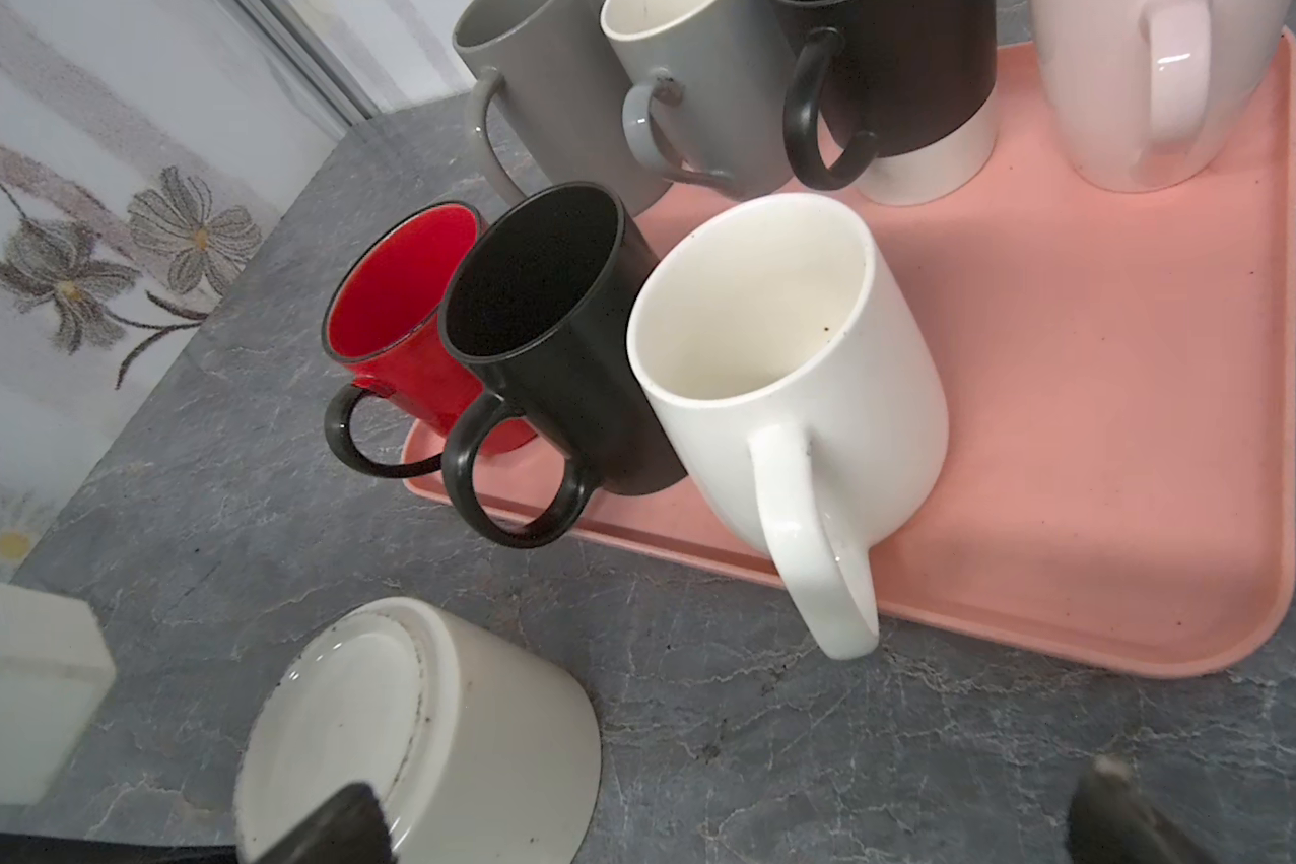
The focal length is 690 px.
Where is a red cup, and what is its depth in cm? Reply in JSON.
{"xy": [419, 269], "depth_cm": 34.6}
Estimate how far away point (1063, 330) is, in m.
0.258
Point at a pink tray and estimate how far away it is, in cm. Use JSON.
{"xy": [1096, 540], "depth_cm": 21.6}
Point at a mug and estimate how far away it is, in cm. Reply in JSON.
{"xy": [750, 298], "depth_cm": 24.5}
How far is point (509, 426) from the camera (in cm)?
33.5
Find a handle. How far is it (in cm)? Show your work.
Location: (818, 557)
Edge pixels: (756, 432), (869, 651)
Span in pixels = sqrt((869 - 756)^2 + (651 - 432)^2) = 246 px
Physical span ≈ 6.7 cm
Distance from the camera = focal length * physical span / span in pixels = 690 * 6.7 / 246 = 18.8 cm
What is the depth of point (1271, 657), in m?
0.186
